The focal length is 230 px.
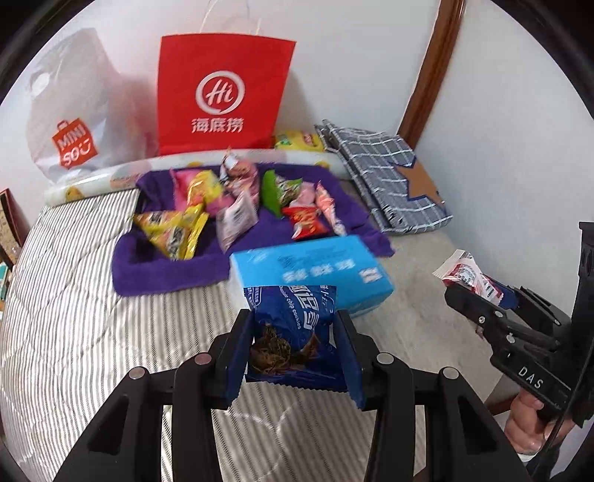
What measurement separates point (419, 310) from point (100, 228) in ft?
1.62

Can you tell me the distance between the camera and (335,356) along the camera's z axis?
0.11m

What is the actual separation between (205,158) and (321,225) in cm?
22.8

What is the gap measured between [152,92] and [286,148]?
329 mm

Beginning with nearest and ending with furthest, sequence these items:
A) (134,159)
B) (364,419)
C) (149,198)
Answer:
(364,419) → (149,198) → (134,159)

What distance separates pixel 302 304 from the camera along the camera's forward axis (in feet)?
0.38

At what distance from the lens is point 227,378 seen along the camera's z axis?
0.225 feet

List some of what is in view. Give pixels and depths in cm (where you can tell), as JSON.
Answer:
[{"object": "dark blue cookie packet", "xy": [297, 322], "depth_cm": 11.1}, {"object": "bed", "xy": [74, 296]}, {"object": "purple towel", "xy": [167, 267], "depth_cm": 20.7}]

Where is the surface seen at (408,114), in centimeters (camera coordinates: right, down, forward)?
(36.9, -45.7, 55.2)

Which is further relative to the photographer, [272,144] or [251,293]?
[272,144]

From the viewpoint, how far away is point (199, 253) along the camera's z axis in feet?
0.87

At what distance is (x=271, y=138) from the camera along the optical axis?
0.41 meters

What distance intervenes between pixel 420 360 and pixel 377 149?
49.4 cm

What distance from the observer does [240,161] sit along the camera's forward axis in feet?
0.97

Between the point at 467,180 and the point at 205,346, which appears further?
the point at 467,180

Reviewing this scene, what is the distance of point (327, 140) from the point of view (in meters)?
0.49

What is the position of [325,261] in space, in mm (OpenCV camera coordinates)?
(32, 3, 226)

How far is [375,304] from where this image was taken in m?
0.25
